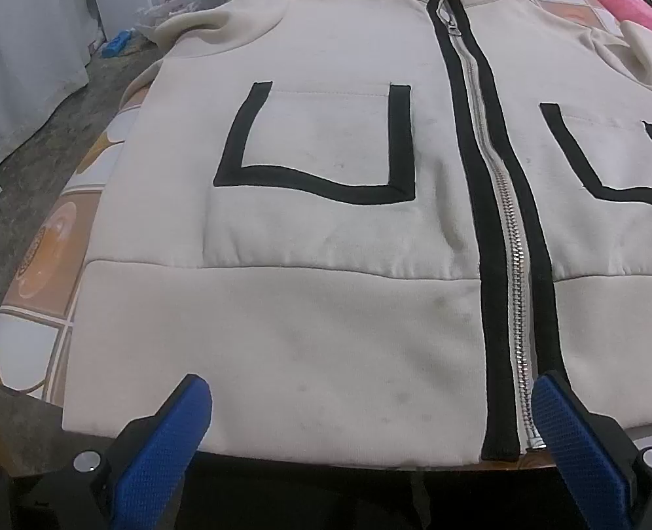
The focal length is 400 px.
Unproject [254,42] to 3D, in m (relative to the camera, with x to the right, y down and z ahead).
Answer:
(-0.074, -0.211, 0.340)

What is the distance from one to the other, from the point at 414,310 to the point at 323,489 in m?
0.098

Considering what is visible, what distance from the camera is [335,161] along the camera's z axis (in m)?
0.241

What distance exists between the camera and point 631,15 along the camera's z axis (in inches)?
16.53

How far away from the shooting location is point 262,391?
0.172m

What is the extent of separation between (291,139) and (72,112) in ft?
4.568

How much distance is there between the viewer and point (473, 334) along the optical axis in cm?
17.5

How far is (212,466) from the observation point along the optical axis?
18.2 cm

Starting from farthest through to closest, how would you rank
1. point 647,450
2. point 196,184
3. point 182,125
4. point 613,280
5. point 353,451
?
point 182,125, point 196,184, point 613,280, point 353,451, point 647,450

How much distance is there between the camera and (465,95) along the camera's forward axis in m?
0.285

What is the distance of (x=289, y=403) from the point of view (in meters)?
0.168

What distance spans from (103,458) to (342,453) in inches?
4.28

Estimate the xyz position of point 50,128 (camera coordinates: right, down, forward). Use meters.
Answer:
(-1.011, -0.483, 1.147)

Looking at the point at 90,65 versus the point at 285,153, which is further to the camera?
the point at 90,65

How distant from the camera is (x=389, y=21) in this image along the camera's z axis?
365 mm

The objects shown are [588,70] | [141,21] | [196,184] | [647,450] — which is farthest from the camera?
[141,21]

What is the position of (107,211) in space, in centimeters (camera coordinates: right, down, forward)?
(-13.2, -3.2, 21.5)

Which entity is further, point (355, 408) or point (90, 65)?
point (90, 65)

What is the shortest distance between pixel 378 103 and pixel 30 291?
273 millimetres

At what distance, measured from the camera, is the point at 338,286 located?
0.620 ft

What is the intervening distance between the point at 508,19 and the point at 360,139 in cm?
30.8

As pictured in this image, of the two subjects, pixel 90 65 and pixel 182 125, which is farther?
pixel 90 65

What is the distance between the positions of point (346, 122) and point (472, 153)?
87 mm
